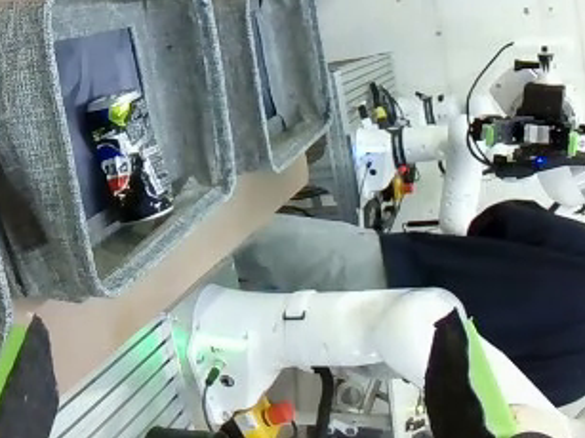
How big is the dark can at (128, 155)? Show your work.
Physical size ≈ 10.9 cm
Endpoints: (110, 96), (148, 218)
Apparent size = √((148 - 110)² + (218 - 96)²) = 128 px
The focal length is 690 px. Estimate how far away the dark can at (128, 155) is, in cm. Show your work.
Distance from the camera = focal length × physical size / apparent size = 690 × 10.9 / 128 = 58.8 cm
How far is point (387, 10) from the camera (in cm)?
351.1
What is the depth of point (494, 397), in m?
0.111
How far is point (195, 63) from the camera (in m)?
0.695
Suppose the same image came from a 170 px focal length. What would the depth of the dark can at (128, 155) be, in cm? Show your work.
Distance from the camera = focal length × physical size / apparent size = 170 × 10.9 / 128 = 14.5 cm
